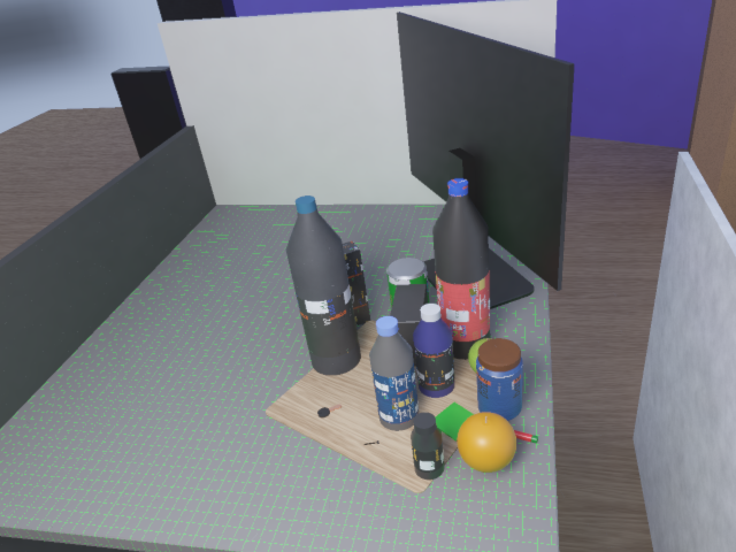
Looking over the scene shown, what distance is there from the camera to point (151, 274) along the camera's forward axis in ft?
4.688

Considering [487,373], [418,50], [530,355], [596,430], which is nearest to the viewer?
[487,373]

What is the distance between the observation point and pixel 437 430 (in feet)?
2.645

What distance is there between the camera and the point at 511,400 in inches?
34.47

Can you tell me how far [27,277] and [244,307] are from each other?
380 mm

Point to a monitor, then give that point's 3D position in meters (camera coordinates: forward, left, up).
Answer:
[492, 142], at (0.998, -0.209, 0.224)

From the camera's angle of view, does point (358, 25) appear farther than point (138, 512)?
Yes

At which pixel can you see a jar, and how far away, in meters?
(499, 377), 0.850 meters

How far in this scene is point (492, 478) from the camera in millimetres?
822

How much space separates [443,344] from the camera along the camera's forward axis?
91.1 centimetres

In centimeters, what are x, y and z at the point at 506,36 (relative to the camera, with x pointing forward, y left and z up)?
(130.4, -30.3, 52.4)

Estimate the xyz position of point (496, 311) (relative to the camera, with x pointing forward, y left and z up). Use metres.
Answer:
(1.143, -0.246, -0.067)

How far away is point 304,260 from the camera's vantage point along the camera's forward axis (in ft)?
3.031

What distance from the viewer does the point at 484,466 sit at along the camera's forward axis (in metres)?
0.798

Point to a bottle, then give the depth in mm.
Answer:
[427,446], 798 mm

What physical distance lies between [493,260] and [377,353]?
0.513 m

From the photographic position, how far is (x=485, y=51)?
936 mm

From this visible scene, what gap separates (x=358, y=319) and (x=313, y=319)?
0.183 meters

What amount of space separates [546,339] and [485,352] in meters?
0.236

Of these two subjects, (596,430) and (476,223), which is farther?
(596,430)
